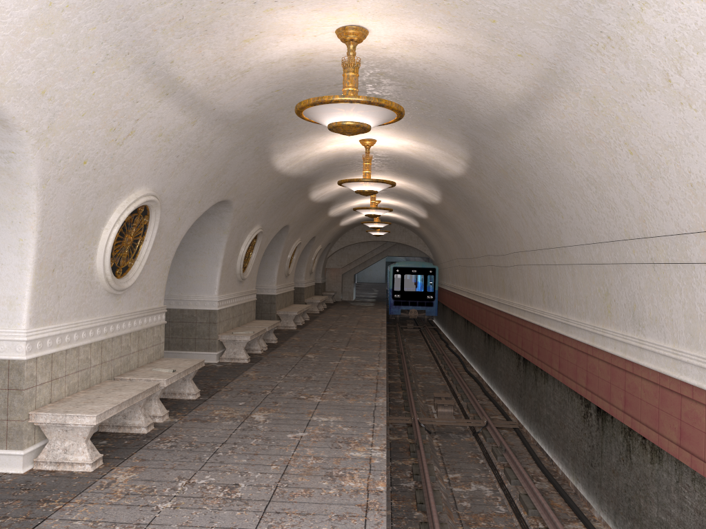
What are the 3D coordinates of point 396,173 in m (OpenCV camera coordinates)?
(1.00, -2.06, 13.90)

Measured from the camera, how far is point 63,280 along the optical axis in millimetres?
5779

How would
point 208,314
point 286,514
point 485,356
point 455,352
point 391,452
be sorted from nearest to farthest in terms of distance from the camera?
point 286,514
point 391,452
point 208,314
point 485,356
point 455,352

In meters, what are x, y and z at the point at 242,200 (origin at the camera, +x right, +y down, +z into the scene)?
(-1.90, -1.11, 10.50)

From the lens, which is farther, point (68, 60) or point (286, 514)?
point (286, 514)

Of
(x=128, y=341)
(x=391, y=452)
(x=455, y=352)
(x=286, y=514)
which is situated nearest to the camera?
(x=286, y=514)

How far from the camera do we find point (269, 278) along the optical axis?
680 inches

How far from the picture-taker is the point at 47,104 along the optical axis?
14.5 ft

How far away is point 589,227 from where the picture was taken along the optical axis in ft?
22.3

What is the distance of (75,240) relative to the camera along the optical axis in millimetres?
5819

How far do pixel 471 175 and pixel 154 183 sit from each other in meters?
5.52

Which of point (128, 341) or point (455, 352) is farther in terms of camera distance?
point (455, 352)

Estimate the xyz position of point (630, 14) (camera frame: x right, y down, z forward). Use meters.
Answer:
(1.67, -1.50, 3.68)

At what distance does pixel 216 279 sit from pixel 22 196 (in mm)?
6370

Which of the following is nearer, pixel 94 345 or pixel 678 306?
pixel 678 306

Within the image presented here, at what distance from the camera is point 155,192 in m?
7.08

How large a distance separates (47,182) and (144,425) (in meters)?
2.86

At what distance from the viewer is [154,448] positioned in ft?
19.8

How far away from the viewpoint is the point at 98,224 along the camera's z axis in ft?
20.2

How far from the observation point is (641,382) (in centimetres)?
593

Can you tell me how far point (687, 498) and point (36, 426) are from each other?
18.7 feet

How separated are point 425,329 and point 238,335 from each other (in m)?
16.8

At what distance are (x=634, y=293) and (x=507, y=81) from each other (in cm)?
241
